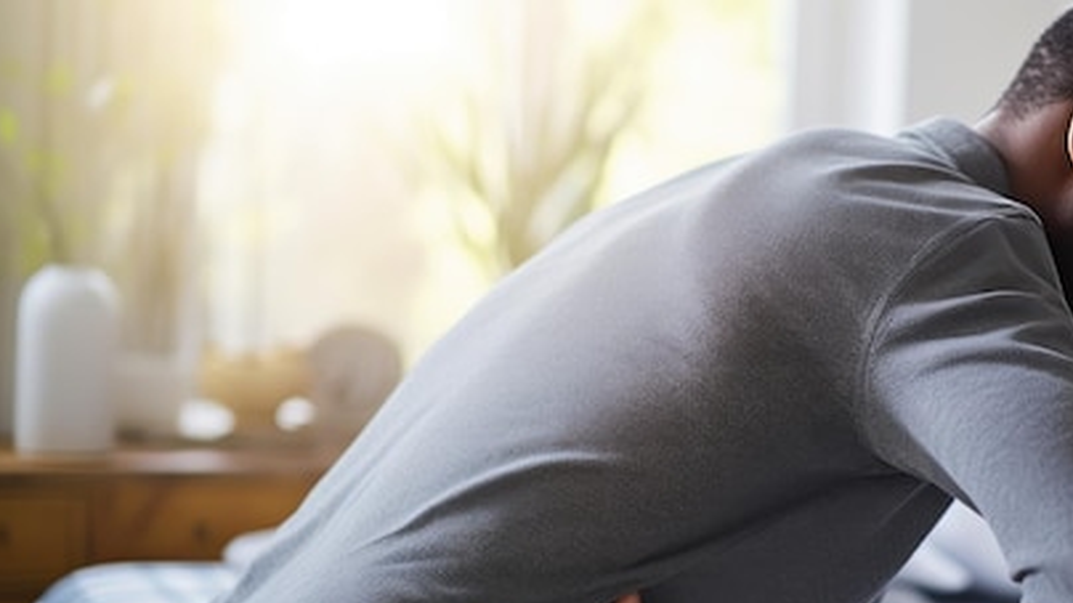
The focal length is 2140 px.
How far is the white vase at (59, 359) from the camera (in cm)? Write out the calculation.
Edges: (70, 265), (63, 452)
Real size: about 28.9 cm
Apparent size = sqrt((70 - 63)^2 + (452 - 265)^2) = 187 px
Depth = focal length * real size / apparent size = 2140 * 28.9 / 187 = 330.7 cm
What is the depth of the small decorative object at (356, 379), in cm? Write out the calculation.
Edges: (339, 325), (339, 449)
Real size: about 20.6 cm
Apparent size = 449 - 325 = 124 px
Depth = focal length * real size / apparent size = 2140 * 20.6 / 124 = 355.5 cm
